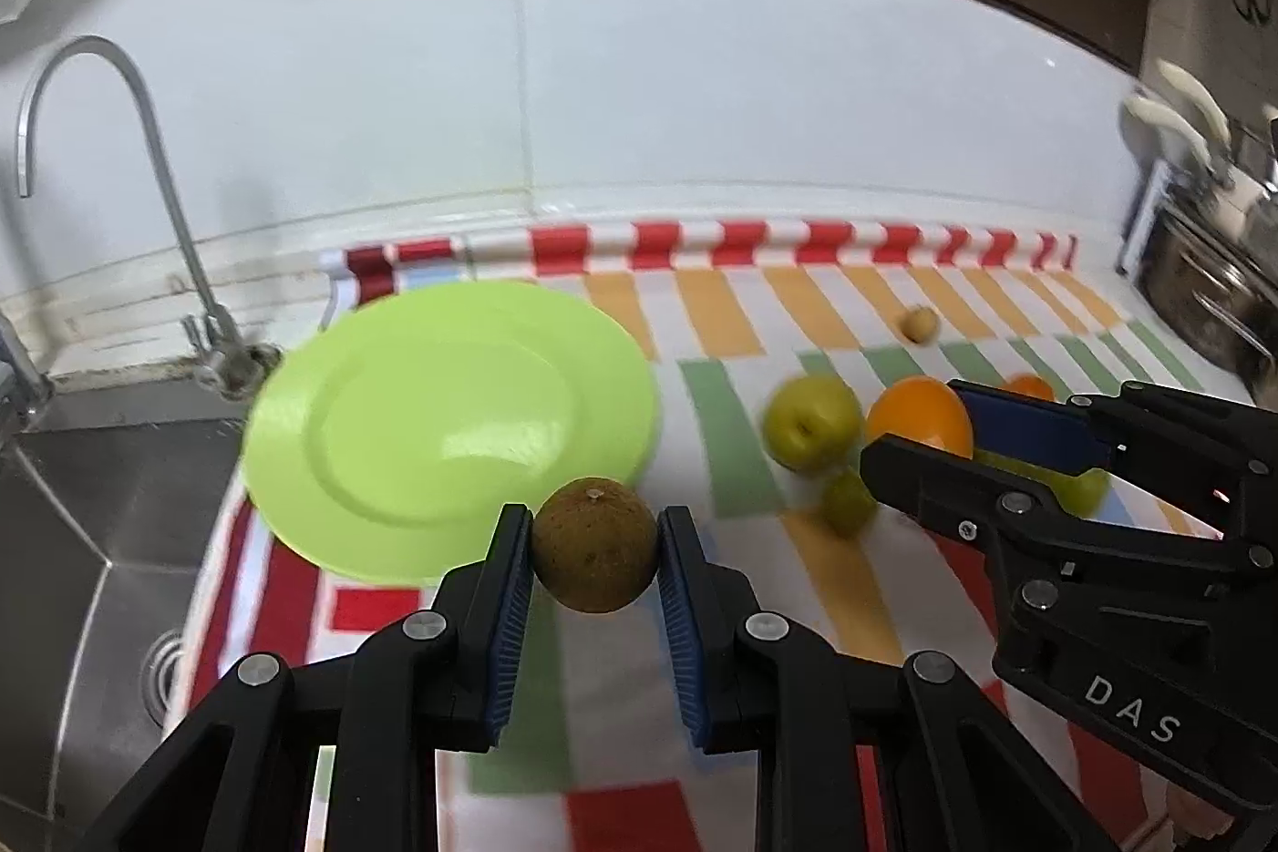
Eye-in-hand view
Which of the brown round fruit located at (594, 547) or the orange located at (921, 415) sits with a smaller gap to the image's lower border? The brown round fruit.
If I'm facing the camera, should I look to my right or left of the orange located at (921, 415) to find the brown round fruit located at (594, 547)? Right.
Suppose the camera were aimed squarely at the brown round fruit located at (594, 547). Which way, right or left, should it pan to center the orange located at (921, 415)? Right.
